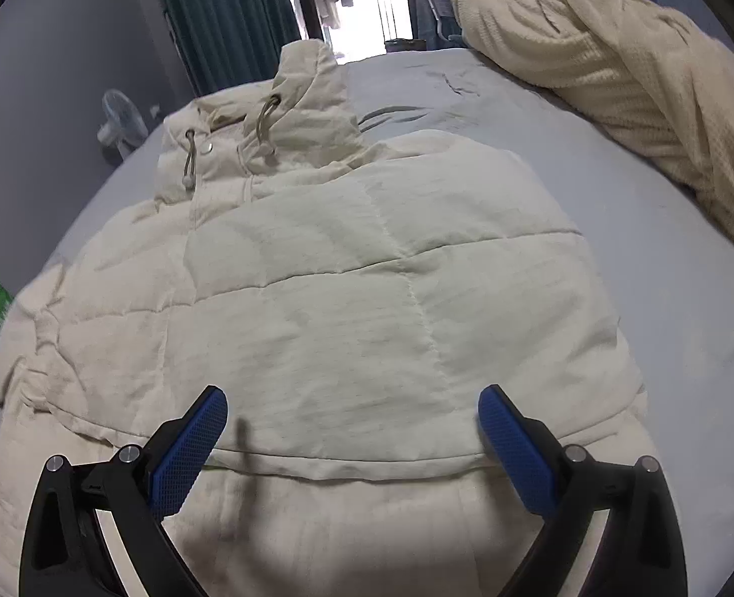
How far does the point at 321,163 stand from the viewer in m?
0.266

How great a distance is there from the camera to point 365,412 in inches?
5.34

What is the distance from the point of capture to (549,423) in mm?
117

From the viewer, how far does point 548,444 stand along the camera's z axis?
7.0 centimetres

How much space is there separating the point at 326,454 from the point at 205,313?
11.9 cm

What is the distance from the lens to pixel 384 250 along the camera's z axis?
0.535 feet

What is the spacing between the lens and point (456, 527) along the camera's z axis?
0.316ft

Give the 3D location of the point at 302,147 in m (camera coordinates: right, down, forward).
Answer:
(-0.059, -0.140, 0.258)

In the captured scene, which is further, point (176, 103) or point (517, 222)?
point (176, 103)

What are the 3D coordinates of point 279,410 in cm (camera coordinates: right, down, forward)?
(-4.3, 5.4, 13.9)

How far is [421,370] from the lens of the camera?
0.468 feet

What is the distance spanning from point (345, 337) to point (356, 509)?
0.083 meters

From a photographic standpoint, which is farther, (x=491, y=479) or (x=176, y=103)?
(x=176, y=103)

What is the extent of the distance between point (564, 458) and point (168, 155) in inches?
16.48

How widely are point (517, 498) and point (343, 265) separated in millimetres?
145

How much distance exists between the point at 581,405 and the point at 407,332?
0.097 meters

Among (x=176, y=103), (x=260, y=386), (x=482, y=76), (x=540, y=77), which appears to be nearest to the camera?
(x=260, y=386)

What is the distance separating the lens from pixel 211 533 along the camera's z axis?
0.096m

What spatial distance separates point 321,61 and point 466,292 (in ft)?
0.967

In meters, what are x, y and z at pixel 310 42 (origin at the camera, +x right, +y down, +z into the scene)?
(-0.061, -0.293, 0.259)

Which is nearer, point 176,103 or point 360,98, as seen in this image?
point 360,98

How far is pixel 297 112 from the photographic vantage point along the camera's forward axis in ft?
0.807

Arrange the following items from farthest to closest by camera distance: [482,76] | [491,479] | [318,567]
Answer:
[482,76] → [491,479] → [318,567]
